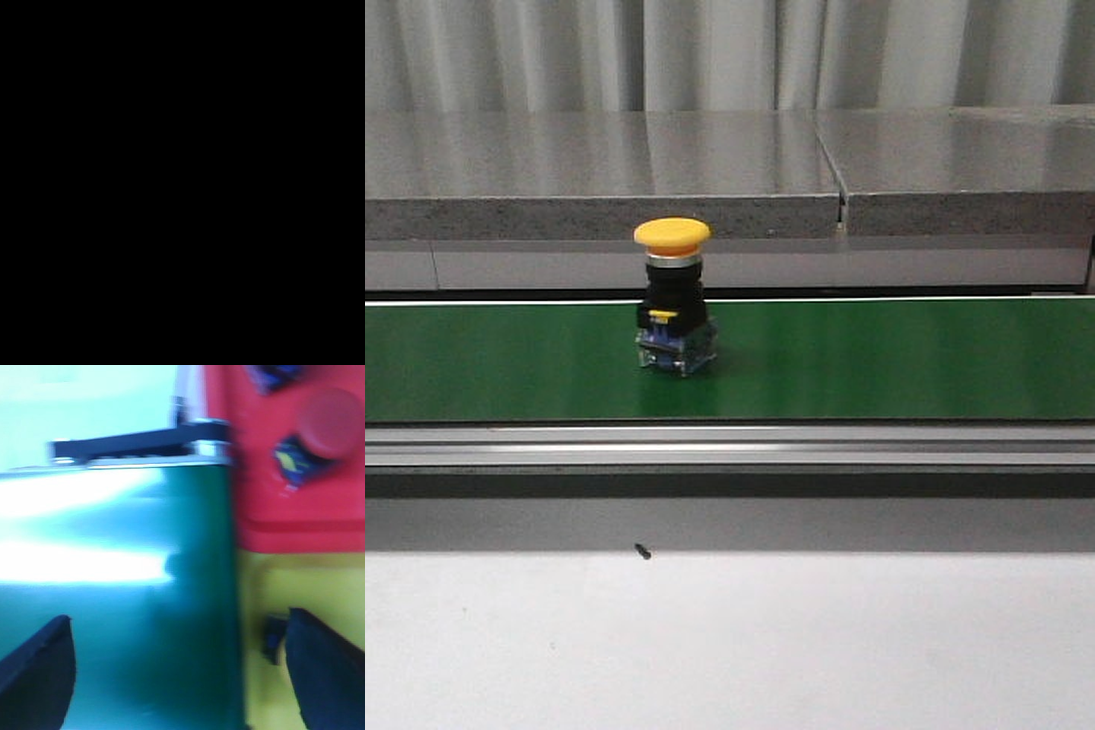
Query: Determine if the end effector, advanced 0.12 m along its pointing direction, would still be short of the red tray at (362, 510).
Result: yes
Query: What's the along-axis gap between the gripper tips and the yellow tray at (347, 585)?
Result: about 0.147 m
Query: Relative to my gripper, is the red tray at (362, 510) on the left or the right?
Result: right
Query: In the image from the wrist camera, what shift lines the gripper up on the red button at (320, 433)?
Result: right: 0.074 m / up: 0.053 m
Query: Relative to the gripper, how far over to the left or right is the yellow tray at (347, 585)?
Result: right: 0.119 m
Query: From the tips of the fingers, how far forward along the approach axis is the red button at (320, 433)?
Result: about 0.114 m
